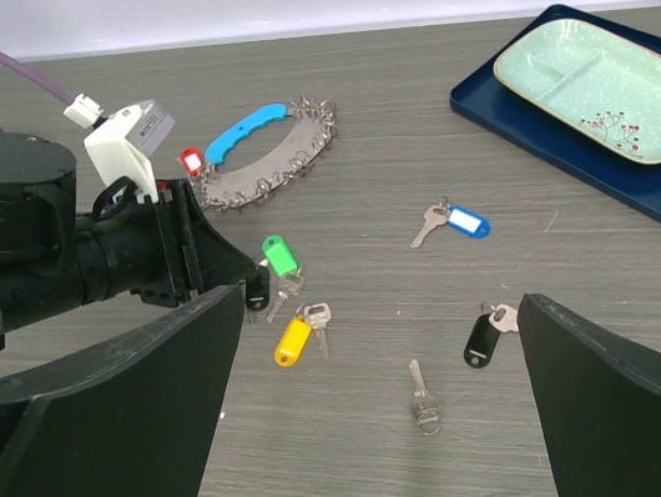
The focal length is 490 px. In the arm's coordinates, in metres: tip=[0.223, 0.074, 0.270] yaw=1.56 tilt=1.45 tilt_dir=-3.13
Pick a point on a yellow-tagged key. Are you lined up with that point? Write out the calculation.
Yellow-tagged key: pixel (297, 335)
Spot straight below the gripper: (449, 455)
Offset right in the picture ≈ -0.126 m
Offset up in the picture ≈ 0.102 m
Picture right, in the arm's axes = (cos(yaw), sin(yaw)) = (cos(1.56), sin(1.56)) = (0.011, 1.000)
Picture up, in the arm's axes = (-sin(yaw), cos(yaw)) = (-1.000, 0.011)
Move = offset right * picture right + offset up * picture up = -0.126 * (0.011, 1.000) + 0.102 * (-1.000, 0.011) = (-0.103, -0.125) m
Goal = tip + move = (0.223, 0.074) + (-0.103, -0.125) = (0.120, -0.051) m
Distance to move = sqrt((-0.103)^2 + (-0.125)^2) = 0.162 m
Lined up (within 0.02 m)? 0.162 >= 0.02, so no
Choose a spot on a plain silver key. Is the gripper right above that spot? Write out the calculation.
Plain silver key: pixel (316, 314)
Spot straight below the gripper: (449, 455)
Offset right in the picture ≈ -0.110 m
Offset up in the picture ≈ 0.121 m
Picture right, in the arm's axes = (cos(yaw), sin(yaw)) = (cos(1.56), sin(1.56)) = (0.011, 1.000)
Picture up, in the arm's axes = (-sin(yaw), cos(yaw)) = (-1.000, 0.011)
Move = offset right * picture right + offset up * picture up = -0.110 * (0.011, 1.000) + 0.121 * (-1.000, 0.011) = (-0.122, -0.109) m
Goal = tip + move = (0.223, 0.074) + (-0.122, -0.109) = (0.101, -0.035) m
Distance to move = sqrt((-0.122)^2 + (-0.109)^2) = 0.164 m
Lined up (within 0.02 m)? 0.164 >= 0.02, so no
